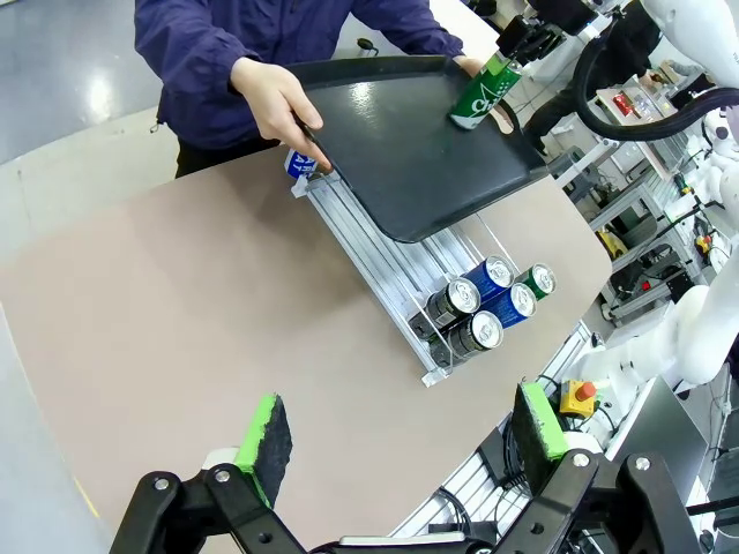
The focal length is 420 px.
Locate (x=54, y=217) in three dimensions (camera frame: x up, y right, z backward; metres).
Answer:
(0.249, -1.206, -1.274)

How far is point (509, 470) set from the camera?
75.4 cm

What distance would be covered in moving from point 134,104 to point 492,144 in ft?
5.739

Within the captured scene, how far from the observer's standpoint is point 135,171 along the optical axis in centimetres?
150.5

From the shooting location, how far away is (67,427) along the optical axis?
0.386 m

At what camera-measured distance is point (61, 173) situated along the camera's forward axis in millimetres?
1349

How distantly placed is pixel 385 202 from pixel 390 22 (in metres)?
0.468

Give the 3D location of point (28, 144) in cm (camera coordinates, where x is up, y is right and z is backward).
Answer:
(60.1, -148.7, -131.5)

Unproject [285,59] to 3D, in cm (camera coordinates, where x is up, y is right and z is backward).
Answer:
(40.5, -15.1, -67.7)

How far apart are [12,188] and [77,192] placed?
0.324 meters

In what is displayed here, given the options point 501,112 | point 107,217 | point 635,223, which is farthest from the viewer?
point 635,223

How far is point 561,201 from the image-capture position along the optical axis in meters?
1.007

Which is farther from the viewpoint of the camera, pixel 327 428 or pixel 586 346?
pixel 586 346

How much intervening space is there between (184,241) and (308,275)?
0.618 feet

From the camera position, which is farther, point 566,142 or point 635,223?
point 566,142

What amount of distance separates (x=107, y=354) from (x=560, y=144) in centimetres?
327.1

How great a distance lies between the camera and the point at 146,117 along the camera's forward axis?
5.345 feet

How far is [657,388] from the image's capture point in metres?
0.993

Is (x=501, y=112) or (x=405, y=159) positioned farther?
(x=501, y=112)

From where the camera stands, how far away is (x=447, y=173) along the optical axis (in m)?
0.556

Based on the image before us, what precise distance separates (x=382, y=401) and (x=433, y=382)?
0.088 metres

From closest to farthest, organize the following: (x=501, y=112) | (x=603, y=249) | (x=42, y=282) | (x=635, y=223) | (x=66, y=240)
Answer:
(x=42, y=282)
(x=66, y=240)
(x=501, y=112)
(x=603, y=249)
(x=635, y=223)

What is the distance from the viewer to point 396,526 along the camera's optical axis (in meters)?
0.499
